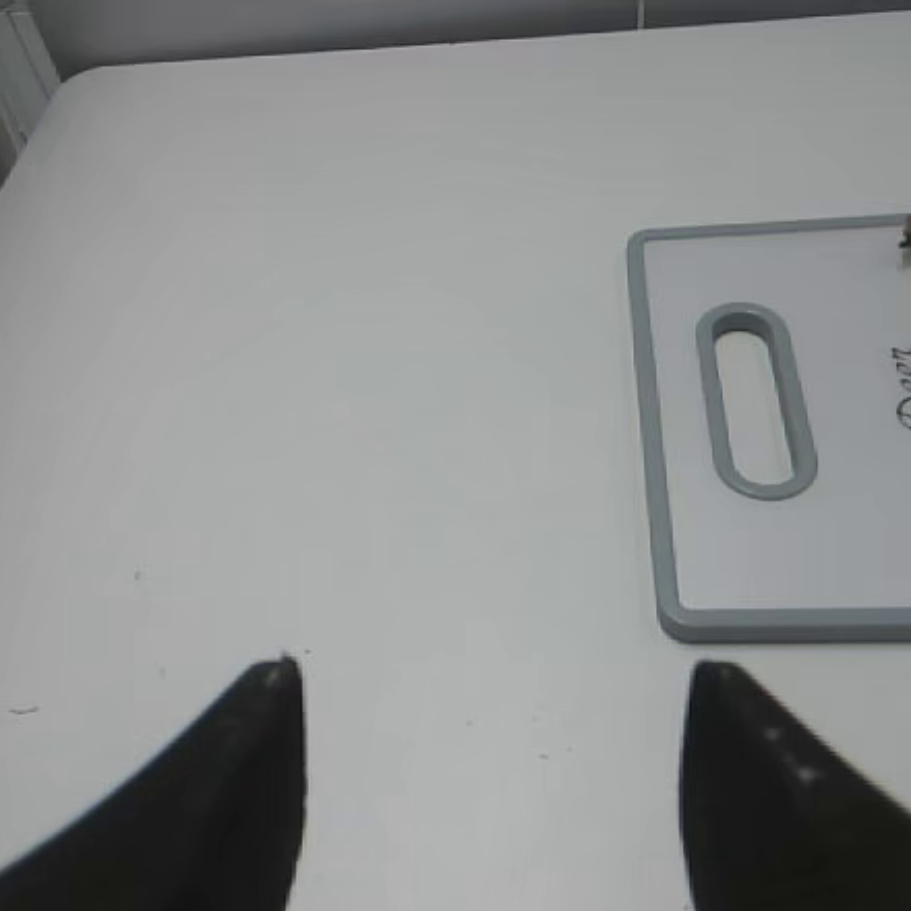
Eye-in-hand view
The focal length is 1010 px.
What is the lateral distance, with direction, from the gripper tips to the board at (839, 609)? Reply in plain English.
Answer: Just about 13.0 centimetres right.
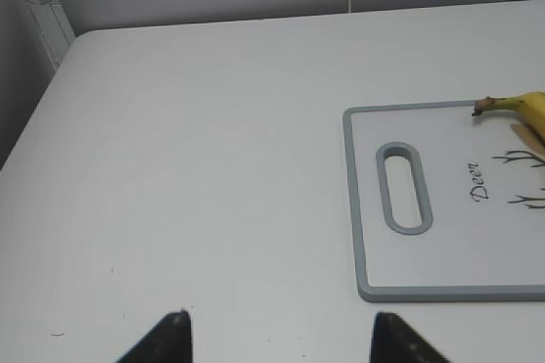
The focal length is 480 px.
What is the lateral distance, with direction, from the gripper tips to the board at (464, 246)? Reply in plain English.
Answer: Just about 15.4 centimetres right.
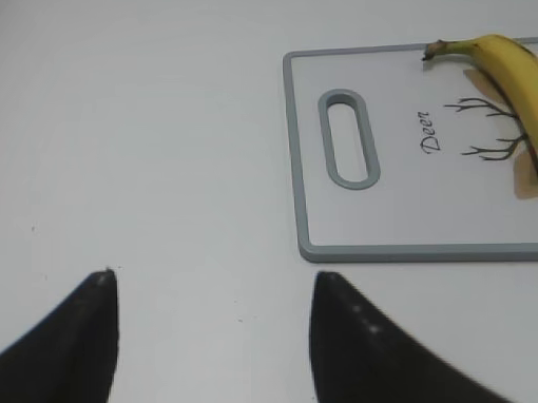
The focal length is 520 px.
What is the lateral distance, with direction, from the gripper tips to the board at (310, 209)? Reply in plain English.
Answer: Just about 7.9 centimetres right.
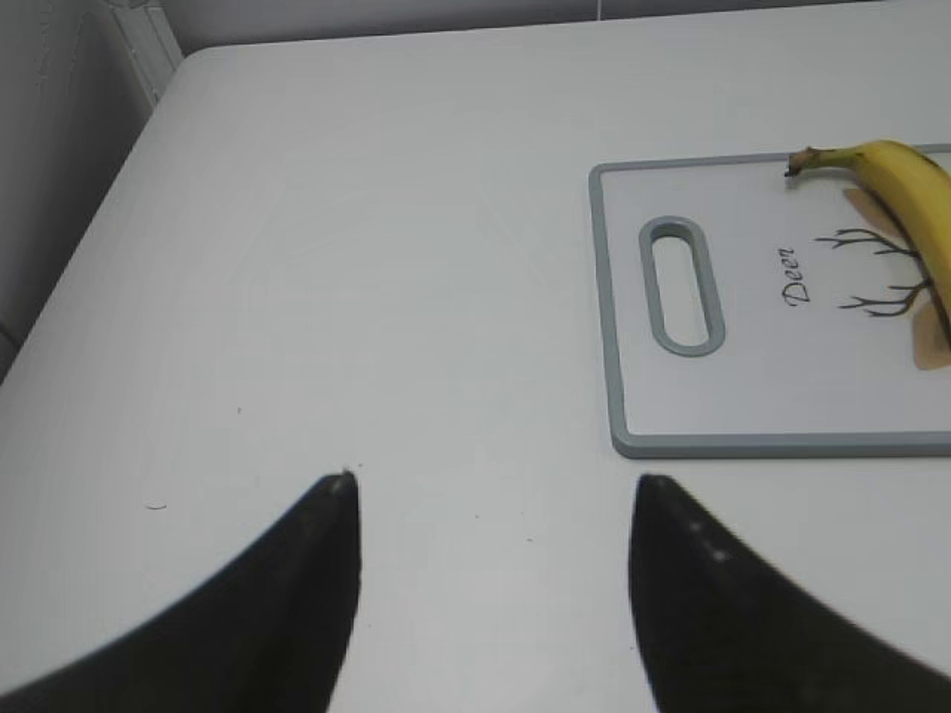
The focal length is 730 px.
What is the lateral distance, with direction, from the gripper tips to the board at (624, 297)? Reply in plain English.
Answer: Just about 8.4 centimetres right.
